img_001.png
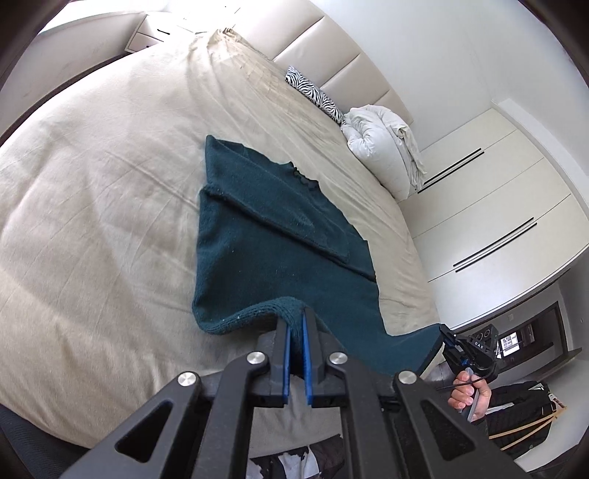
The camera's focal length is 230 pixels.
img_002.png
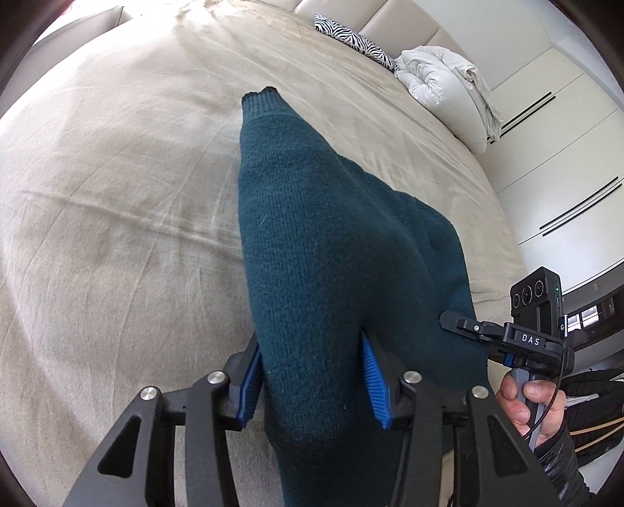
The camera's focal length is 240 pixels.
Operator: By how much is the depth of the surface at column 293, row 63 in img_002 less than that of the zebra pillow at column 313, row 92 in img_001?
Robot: 0.961 m
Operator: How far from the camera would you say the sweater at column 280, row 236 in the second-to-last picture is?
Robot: around 0.359 m
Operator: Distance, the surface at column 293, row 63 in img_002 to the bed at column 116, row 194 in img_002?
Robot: around 0.368 m
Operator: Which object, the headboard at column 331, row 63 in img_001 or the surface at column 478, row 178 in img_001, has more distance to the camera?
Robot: the surface at column 478, row 178 in img_001
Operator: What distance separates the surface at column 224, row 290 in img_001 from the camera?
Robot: around 0.237 m
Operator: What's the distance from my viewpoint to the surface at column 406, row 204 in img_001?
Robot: around 2.114 m
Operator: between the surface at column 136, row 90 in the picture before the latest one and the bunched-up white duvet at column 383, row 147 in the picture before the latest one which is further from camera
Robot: the bunched-up white duvet at column 383, row 147 in the picture before the latest one
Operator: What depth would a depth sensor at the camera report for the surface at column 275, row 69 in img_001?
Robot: around 1.157 m
